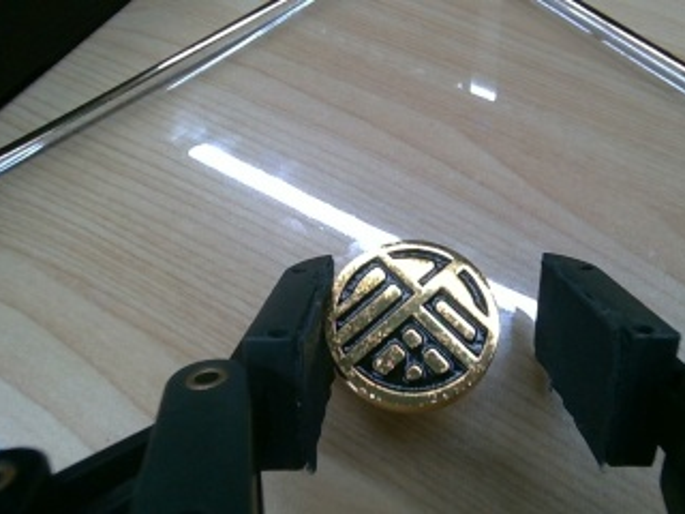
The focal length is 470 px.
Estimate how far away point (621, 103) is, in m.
0.15
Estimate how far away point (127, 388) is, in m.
0.11
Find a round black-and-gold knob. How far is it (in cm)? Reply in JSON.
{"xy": [412, 326], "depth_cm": 8.6}
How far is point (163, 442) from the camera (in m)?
0.05
